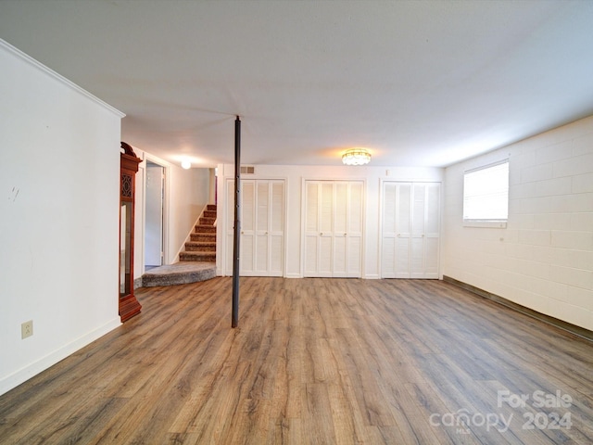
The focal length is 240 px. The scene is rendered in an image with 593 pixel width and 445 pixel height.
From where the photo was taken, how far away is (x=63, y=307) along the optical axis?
2.07m

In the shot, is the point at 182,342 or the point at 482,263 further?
the point at 482,263

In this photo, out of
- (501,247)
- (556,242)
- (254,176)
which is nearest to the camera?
(556,242)

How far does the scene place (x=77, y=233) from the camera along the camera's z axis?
2.21m

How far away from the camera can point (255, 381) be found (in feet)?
5.90

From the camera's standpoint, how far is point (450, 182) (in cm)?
491

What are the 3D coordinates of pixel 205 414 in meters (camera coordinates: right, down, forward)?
(-0.56, 1.17, 1.48)

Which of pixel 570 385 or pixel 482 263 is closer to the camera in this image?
pixel 570 385

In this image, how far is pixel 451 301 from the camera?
12.3 feet

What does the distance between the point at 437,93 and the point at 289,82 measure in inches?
51.6

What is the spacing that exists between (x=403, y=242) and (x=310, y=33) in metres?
4.55

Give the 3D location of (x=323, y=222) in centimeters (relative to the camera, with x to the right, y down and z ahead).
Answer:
(58, -1, 516)

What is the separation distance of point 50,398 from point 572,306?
4893 mm

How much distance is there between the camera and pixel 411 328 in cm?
276

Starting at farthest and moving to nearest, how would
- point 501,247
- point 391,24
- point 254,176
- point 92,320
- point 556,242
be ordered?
point 254,176, point 501,247, point 556,242, point 92,320, point 391,24

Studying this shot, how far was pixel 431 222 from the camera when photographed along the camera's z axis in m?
5.12

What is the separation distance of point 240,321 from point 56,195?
2.12 meters

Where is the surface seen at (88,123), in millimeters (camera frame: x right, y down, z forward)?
(-1980, -939, 2311)

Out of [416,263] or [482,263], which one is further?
[416,263]

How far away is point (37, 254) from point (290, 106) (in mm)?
2456

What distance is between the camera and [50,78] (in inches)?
76.8

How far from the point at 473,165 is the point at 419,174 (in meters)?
0.97

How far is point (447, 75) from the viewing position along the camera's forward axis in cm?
188
